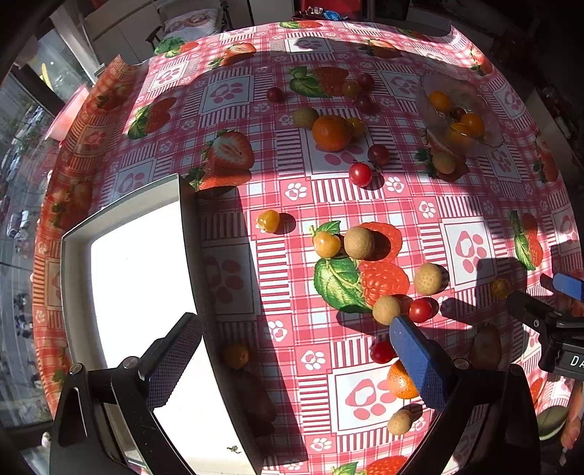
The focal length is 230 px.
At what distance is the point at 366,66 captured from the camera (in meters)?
0.257

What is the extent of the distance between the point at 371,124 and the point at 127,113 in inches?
15.40

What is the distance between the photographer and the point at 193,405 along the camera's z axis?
6.22 inches

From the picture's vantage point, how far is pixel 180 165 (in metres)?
0.228

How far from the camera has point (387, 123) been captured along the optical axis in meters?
0.225

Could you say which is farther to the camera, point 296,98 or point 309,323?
point 296,98

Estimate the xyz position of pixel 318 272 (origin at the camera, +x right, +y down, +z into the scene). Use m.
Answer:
(0.022, 0.030, 0.187)

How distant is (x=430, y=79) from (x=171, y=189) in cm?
32.7

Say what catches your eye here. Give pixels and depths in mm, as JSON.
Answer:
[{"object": "white tray", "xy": [190, 234], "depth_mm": 176}, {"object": "dark oblong fruit", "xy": [257, 399], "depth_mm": 161}, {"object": "large orange", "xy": [329, 132], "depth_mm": 191}]

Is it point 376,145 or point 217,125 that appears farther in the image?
point 217,125

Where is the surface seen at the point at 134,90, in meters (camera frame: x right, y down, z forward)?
(-0.309, -0.295, 0.294)

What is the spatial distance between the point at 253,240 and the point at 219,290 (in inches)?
2.16

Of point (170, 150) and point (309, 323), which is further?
point (170, 150)

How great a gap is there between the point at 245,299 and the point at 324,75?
0.297 meters

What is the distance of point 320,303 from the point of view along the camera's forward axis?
180 mm

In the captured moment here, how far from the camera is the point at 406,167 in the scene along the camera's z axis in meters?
0.208

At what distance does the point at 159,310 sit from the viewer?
18.3 centimetres

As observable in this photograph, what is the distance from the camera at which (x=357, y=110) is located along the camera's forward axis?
23.2 cm
